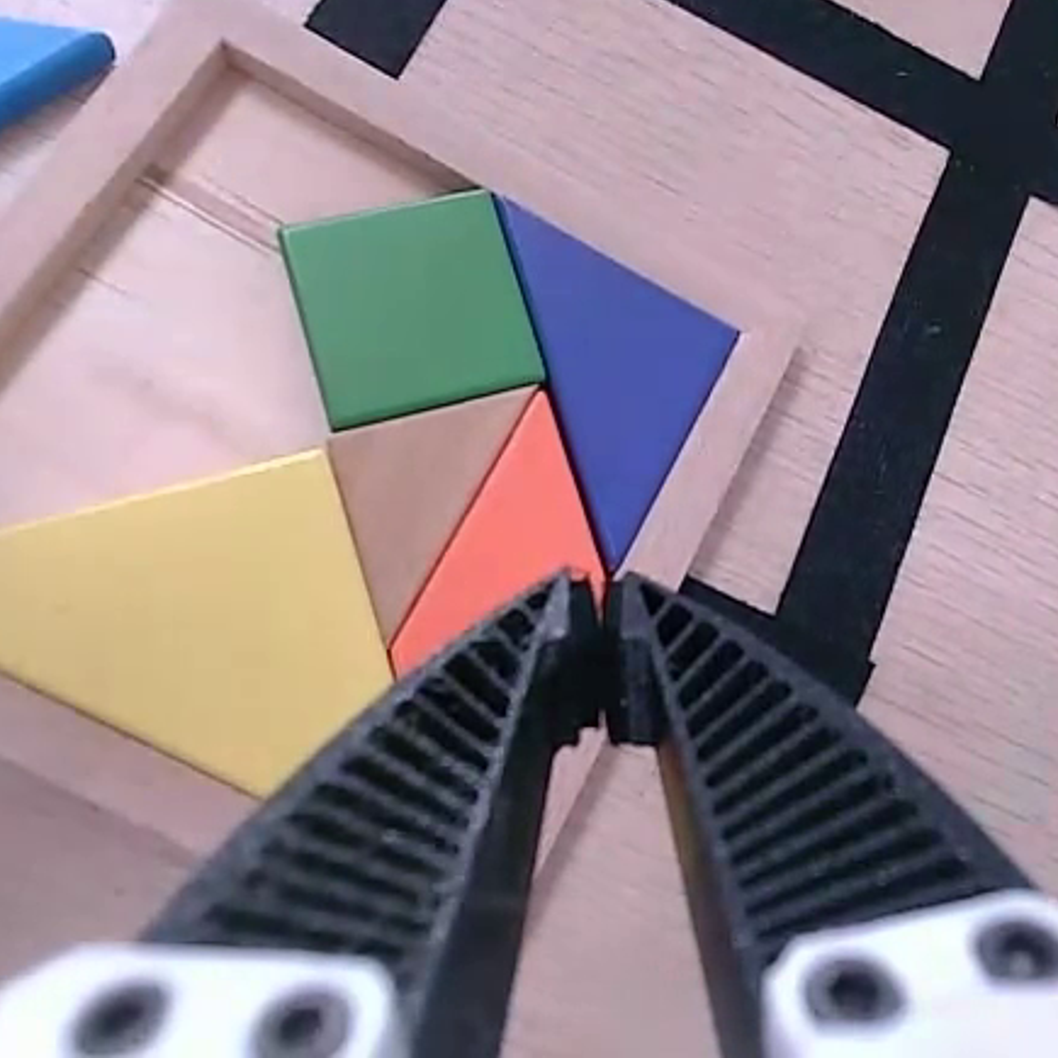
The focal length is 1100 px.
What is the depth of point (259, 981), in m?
0.074
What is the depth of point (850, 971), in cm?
7.6
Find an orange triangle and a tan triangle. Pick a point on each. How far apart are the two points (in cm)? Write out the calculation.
Orange triangle: at (504, 548), depth ≈ 17.5 cm
Tan triangle: at (419, 499), depth ≈ 17.4 cm
Gap across the image ≈ 1.5 cm
Depth gap = 17.5 − 17.4 = 0.1 cm
Distance = √(gap across the image² + depth gap²) = √(1.5² + 0.1²) = 1.5 cm
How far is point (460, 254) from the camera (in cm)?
18.6
